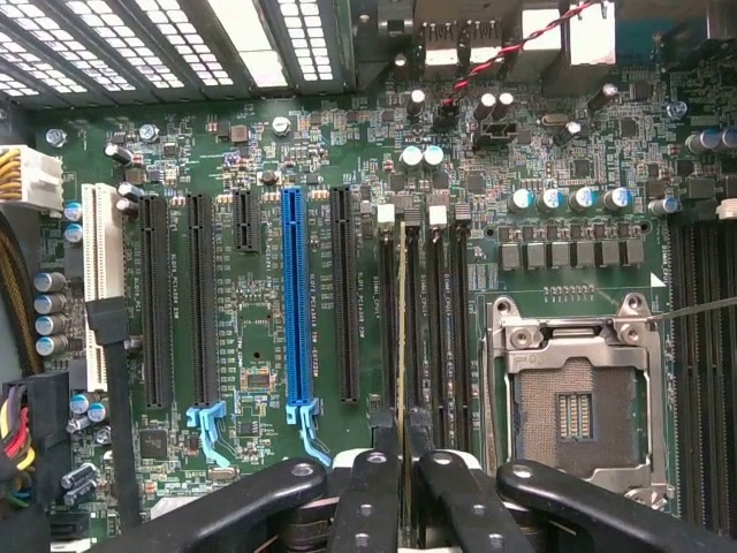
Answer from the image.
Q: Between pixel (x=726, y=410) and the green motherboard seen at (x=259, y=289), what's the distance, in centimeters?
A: Roughly 20.7 centimeters.
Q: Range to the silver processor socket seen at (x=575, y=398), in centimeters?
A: That's 19.2 centimeters.
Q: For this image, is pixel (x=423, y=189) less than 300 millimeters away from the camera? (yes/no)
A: Yes.
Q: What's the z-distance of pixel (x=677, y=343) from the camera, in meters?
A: Approximately 0.192 meters.
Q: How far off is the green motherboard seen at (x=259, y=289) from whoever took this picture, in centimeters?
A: About 19.8 centimeters from the camera.
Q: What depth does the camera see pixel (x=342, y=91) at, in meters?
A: It's 0.196 meters away.
